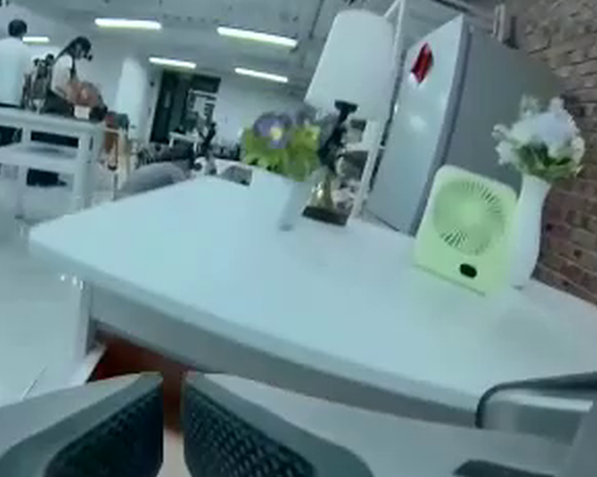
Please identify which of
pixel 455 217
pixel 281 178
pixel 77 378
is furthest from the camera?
pixel 455 217

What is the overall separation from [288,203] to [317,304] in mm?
198

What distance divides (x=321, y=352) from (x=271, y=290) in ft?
0.227

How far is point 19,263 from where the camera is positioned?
3.859 ft

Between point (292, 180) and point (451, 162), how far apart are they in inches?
40.46

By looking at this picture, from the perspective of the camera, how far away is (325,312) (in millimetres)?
234

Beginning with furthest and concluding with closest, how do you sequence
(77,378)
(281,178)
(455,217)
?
(455,217) → (281,178) → (77,378)

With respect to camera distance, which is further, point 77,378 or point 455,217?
point 455,217

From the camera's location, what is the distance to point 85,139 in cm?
113.7

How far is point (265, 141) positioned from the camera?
0.414 m

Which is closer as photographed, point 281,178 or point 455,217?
point 281,178

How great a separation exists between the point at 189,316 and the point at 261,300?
0.056m

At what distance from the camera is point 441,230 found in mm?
499

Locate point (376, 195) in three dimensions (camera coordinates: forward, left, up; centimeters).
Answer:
(162.8, -39.1, 20.9)

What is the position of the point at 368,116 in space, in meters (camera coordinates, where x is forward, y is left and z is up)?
(0.582, -0.137, 0.218)

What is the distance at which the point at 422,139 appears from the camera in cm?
129.9

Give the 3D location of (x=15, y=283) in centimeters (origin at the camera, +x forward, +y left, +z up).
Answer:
(103.5, 127.2, -24.8)

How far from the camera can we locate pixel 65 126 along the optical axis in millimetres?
1079

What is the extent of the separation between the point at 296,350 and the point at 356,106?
483 millimetres

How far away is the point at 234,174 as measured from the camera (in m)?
2.680

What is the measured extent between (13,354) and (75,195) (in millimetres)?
805

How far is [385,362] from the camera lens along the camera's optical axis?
19.8 centimetres
